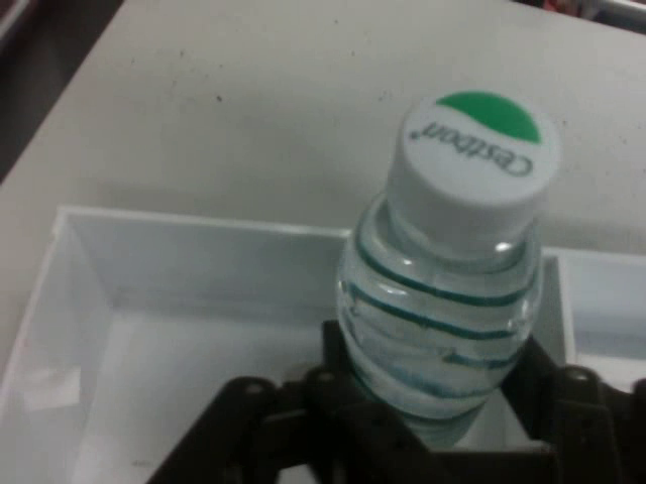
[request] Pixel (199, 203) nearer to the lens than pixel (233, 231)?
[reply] No
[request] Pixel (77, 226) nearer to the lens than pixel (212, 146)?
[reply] Yes
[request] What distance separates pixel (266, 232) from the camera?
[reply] 24.9 cm
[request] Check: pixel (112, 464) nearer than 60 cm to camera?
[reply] Yes
